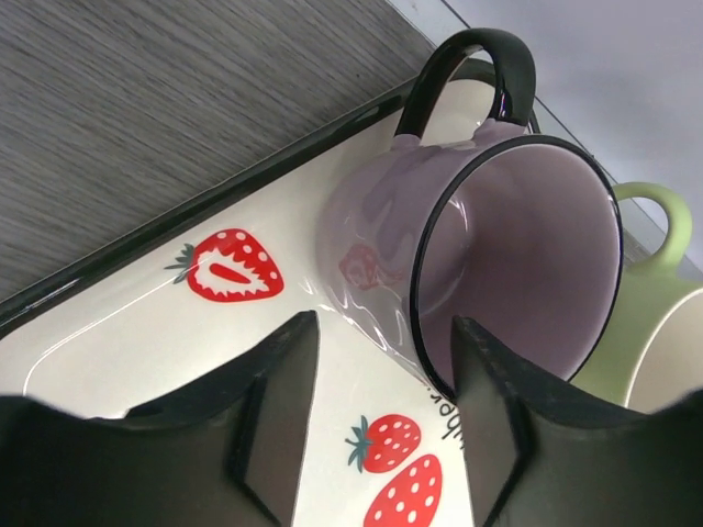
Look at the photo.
Point [311, 147] lies at roughly eighteen centimetres from the camera.
Along the camera's viewing axis, point [148, 197] is eighteen centimetres out.
The camera's distance to the mauve cup at [498, 235] comes out to twenty-one centimetres.
